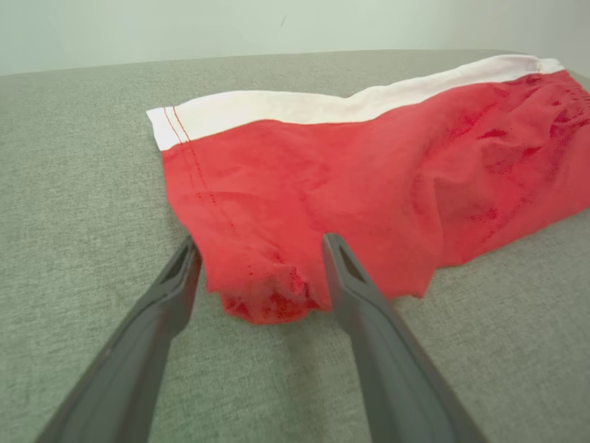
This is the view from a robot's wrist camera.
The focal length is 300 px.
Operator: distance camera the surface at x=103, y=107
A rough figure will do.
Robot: Depth: 20 cm.
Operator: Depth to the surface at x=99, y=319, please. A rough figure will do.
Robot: About 11 cm.
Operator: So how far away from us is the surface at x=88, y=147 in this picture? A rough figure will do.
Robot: Approximately 17 cm.
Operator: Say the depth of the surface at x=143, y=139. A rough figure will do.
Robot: That's 18 cm.
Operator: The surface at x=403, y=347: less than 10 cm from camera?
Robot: Yes
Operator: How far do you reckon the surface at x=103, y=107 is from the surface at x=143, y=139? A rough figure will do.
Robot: Estimated: 6 cm.
